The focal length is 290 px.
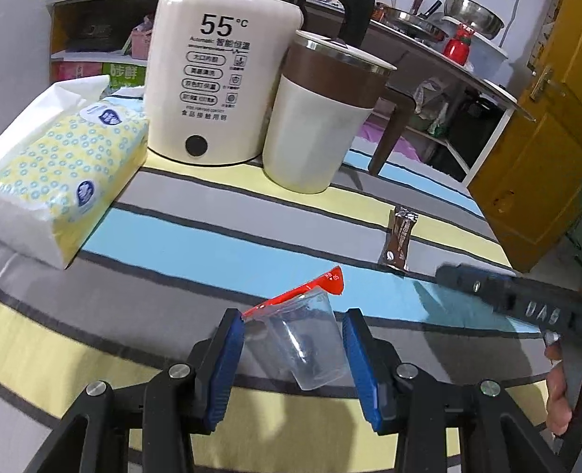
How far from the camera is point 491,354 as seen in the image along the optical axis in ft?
0.621

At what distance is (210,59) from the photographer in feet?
0.614

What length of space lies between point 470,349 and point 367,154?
28.4 centimetres

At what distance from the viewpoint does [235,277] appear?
0.179 meters

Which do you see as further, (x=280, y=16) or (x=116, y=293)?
(x=280, y=16)

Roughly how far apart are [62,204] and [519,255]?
182.0 cm

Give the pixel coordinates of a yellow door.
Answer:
[570, 100]

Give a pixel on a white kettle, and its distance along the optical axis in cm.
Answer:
(223, 72), 19.7 cm

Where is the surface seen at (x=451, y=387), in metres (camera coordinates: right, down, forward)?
(0.049, 0.046, 0.069)

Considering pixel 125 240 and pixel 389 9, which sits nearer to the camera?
pixel 125 240

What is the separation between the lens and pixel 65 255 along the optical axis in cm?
13.4

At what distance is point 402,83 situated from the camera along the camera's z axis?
111.2cm

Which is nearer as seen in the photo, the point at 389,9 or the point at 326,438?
the point at 326,438

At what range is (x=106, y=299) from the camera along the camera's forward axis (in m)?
0.139

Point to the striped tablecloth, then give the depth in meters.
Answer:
(204, 240), 0.192 meters

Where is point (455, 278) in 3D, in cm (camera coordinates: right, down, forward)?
(12.4, 3.1, 19.1)

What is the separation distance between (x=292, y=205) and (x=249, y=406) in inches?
6.61

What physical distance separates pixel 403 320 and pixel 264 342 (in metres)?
0.104

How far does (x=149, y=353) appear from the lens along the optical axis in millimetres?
127

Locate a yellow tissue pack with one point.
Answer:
[59, 161]

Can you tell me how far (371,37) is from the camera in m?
0.996

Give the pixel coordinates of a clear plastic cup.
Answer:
(298, 344)

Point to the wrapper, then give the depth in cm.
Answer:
(400, 238), 24.1 cm
